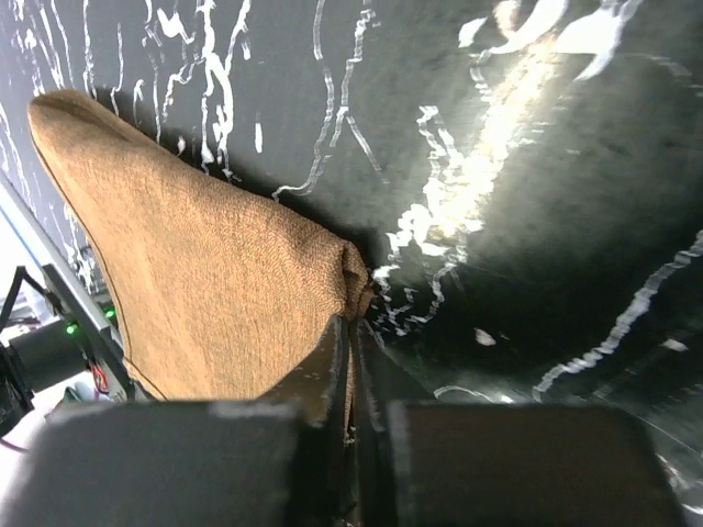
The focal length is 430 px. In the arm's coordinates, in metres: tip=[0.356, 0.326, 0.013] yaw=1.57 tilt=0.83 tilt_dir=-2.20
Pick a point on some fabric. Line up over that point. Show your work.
Fabric: pixel (227, 284)
Where the gripper would land: (358, 319)
Error right in the picture: about -0.063 m
Error up in the picture: about -0.002 m
Picture right, in the arm's axes = (cos(yaw), sin(yaw)) = (cos(1.57), sin(1.57)) = (0.001, 1.000)
Picture up, in the arm's axes = (-sin(yaw), cos(yaw)) = (-1.000, 0.001)
Move = error right * picture right + error up * picture up = -0.063 * (0.001, 1.000) + (-0.002) * (-1.000, 0.001) = (0.002, -0.063) m
Target = tip + move = (0.356, 0.326) + (0.002, -0.063) = (0.358, 0.263) m
Length of the move = sqrt(0.002^2 + (-0.063)^2) = 0.063 m
Lined up to begin with (within 0.02 m)? 0.063 >= 0.02, so no
